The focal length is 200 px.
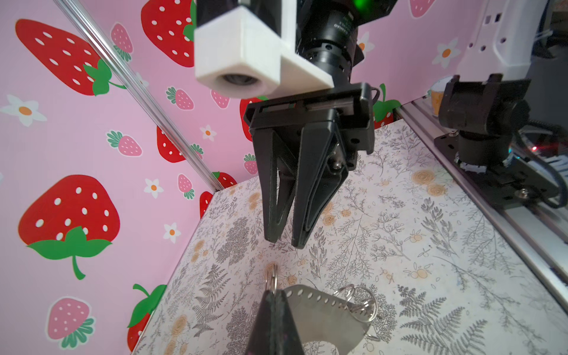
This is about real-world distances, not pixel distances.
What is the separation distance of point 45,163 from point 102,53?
0.374 metres

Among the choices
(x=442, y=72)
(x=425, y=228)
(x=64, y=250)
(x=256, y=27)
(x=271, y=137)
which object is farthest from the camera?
(x=442, y=72)

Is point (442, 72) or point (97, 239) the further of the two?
point (442, 72)

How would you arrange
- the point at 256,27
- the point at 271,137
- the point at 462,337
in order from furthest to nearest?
the point at 462,337 → the point at 271,137 → the point at 256,27

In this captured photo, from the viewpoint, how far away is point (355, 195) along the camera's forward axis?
0.451m

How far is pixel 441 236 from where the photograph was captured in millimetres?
310

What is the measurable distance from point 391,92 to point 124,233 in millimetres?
844

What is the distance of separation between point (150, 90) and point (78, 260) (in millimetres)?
523

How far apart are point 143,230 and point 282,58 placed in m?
0.647

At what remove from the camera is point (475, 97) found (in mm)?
278

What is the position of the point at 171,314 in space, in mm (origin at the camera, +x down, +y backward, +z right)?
(287, -477, -250)

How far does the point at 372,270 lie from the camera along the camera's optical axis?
32.5 centimetres

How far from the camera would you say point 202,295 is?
0.470 metres

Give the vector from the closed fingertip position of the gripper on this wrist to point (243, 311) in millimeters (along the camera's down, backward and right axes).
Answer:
(177, -293, -62)

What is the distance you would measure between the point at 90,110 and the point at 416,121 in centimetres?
88.0

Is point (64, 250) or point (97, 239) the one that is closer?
point (64, 250)

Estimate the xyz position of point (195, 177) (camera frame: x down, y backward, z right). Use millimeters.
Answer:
(-36, -818, -330)

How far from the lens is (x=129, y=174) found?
1.944ft

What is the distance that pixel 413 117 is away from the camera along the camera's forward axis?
21.16 inches

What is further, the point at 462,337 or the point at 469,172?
the point at 469,172

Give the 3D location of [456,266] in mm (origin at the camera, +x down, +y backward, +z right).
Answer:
(104, -275, 252)

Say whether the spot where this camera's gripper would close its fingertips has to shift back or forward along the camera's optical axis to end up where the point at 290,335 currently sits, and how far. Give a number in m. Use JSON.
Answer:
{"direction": "back", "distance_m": 0.028}

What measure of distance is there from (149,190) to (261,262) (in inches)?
17.32

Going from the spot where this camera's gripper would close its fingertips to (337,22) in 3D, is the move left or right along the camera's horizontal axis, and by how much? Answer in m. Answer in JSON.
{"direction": "right", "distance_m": 0.056}

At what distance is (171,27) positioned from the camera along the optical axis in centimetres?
55.9

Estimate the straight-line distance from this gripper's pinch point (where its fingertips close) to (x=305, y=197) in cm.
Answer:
6.3

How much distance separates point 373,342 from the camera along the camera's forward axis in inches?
10.34
